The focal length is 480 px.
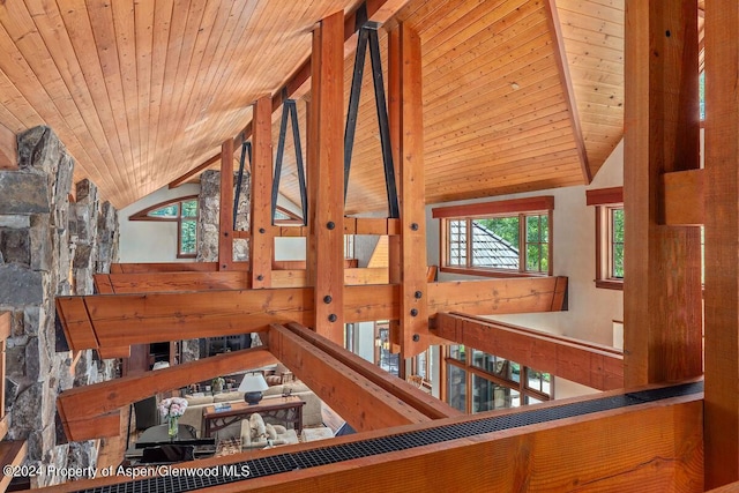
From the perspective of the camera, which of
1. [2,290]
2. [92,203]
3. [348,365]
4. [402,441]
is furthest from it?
[92,203]

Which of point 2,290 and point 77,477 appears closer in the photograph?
point 2,290

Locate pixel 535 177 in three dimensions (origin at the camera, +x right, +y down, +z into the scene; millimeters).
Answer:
(1958, -819, 5688)

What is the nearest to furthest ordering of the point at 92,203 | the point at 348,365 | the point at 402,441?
the point at 402,441
the point at 348,365
the point at 92,203

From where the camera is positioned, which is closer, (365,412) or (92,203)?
(365,412)

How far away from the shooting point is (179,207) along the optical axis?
12.7 metres

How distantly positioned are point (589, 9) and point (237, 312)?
3476 millimetres

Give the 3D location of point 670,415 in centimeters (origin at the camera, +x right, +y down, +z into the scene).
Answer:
(69, 39, 111)

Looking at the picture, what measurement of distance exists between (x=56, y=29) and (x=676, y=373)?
230 cm

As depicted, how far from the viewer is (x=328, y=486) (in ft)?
2.64

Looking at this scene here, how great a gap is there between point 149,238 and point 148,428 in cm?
533

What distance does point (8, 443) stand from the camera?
2.76 metres

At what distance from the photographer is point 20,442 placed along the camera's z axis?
9.14 ft

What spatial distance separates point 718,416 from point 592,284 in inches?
168

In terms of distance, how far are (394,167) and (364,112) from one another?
10.7 ft

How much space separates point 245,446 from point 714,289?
25.0 feet

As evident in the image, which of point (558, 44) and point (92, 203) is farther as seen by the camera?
point (92, 203)

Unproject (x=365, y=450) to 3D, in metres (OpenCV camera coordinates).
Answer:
(-0.01, 0.39, 0.93)

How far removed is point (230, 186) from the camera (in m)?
7.75

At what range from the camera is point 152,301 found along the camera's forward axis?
2.87m

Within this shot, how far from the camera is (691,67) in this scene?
131 cm

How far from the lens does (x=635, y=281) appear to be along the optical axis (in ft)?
4.34

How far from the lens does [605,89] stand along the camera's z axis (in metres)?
4.34
